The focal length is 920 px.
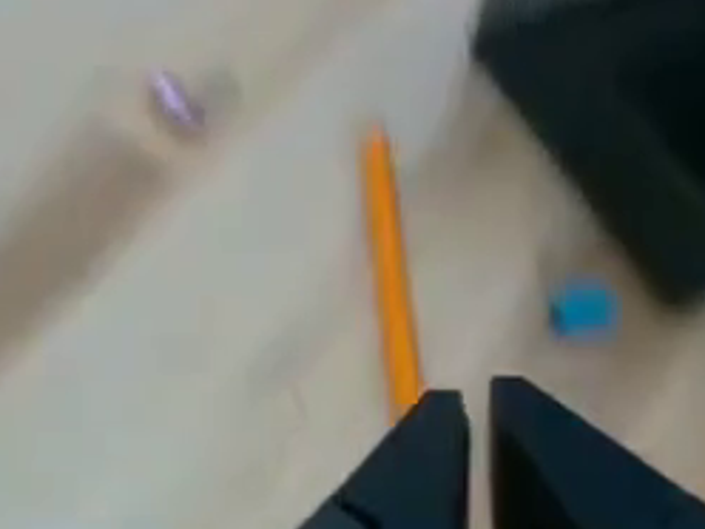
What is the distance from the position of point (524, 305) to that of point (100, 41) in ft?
0.47

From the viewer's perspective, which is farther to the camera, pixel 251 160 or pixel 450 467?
pixel 251 160

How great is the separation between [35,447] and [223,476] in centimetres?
4.2

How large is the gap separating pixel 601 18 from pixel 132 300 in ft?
0.48

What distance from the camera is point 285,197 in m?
0.25

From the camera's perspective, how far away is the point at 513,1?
25.0cm

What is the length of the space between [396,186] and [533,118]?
45 millimetres

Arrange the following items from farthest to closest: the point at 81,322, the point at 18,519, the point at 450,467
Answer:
the point at 81,322 > the point at 18,519 > the point at 450,467

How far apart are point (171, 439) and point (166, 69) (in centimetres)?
11.2

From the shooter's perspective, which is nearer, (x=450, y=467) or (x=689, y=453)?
(x=450, y=467)

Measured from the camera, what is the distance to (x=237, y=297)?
0.755 ft

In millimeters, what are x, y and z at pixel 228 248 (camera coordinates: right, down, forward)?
(-31, -4, 237)

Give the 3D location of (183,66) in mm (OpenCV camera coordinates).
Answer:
(-48, -57, 269)

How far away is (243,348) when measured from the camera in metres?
0.22

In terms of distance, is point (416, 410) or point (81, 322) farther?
point (81, 322)

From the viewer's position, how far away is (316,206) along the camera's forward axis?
246 mm

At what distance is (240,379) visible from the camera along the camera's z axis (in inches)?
8.61

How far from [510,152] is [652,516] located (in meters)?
0.20

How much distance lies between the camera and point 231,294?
231 mm

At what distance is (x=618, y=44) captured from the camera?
257 millimetres

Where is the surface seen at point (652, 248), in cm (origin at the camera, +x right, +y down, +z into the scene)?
(7.7, -0.4, 23.3)

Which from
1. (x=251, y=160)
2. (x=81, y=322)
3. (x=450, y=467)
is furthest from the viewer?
(x=251, y=160)

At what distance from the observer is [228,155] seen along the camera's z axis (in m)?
0.25
